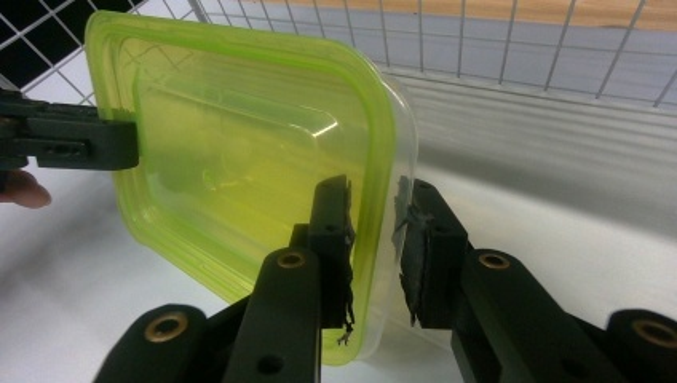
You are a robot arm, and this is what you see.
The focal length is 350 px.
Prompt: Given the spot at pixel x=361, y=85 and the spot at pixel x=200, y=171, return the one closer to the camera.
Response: The spot at pixel x=361, y=85.

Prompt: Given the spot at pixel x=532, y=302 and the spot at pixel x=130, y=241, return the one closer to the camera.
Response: The spot at pixel x=532, y=302.

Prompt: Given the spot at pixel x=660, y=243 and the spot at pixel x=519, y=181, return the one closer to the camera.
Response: The spot at pixel x=660, y=243.

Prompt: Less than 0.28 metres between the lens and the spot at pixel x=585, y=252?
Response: Yes.

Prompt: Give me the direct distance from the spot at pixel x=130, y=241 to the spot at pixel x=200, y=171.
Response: Roughly 0.092 metres.

